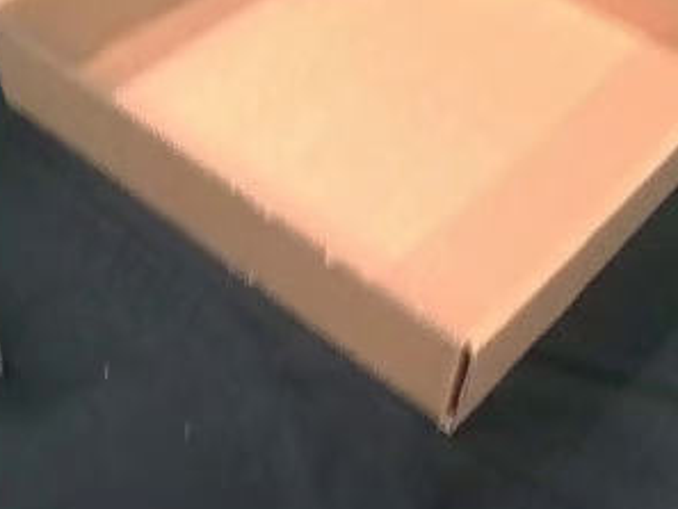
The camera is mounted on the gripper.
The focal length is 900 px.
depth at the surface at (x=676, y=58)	14.1 in
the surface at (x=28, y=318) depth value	10.4 in
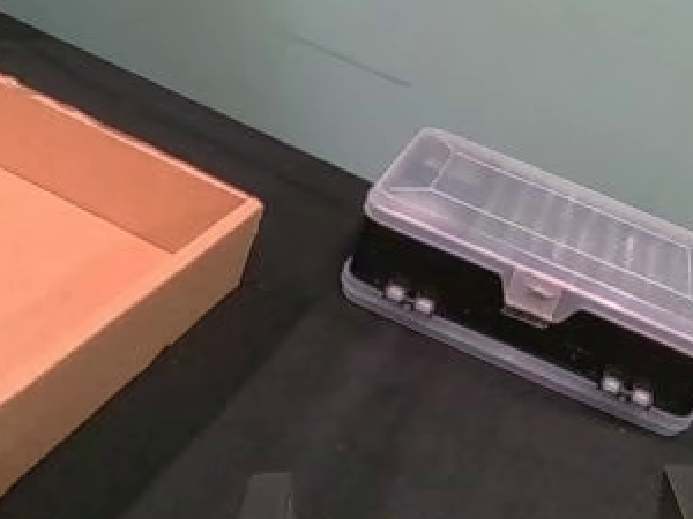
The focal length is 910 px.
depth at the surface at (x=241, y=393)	12.7 in
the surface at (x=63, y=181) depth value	15.0 in
